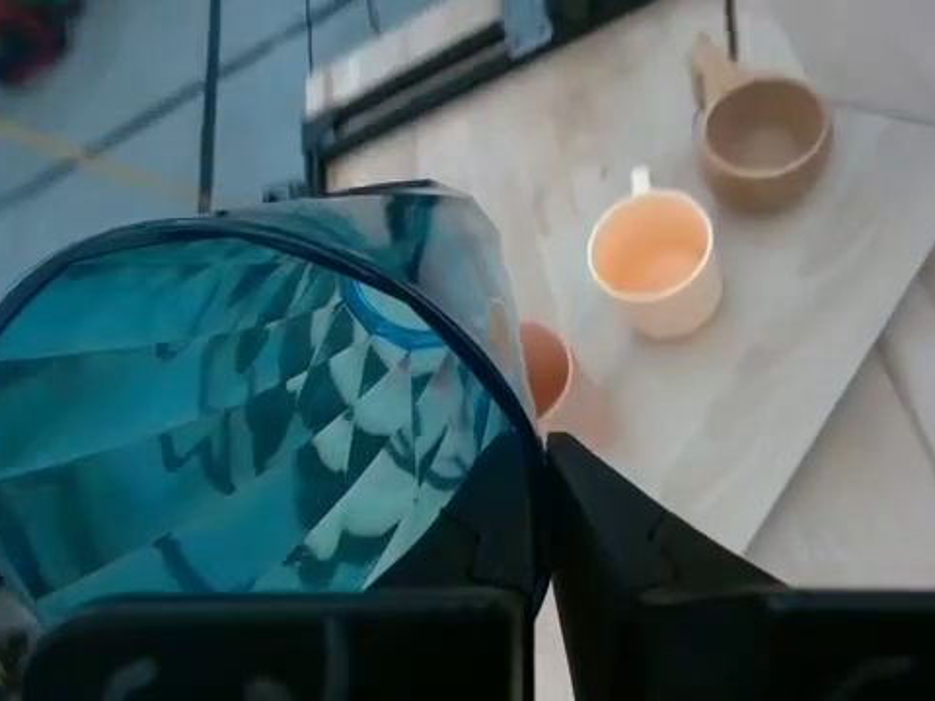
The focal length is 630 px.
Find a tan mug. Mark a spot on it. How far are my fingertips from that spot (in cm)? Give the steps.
Where the fingertips would meet: at (537, 466), depth ≈ 11.0 cm
Tan mug: at (766, 123), depth ≈ 49.2 cm
Ahead = object depth - fingertip depth = 49.2 - 11.0 = 38.2 cm
Right of the fingertips ≈ 21.6 cm
Down from the fingertips ≈ -20.2 cm
Distance = sqrt(ahead^2 + right^2 + down^2) = sqrt(38.2^2 + 21.6^2 + (-20.2)^2) = 48.3 cm
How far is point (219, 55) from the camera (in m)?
2.816
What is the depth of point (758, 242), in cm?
49.8
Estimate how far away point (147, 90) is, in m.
2.985
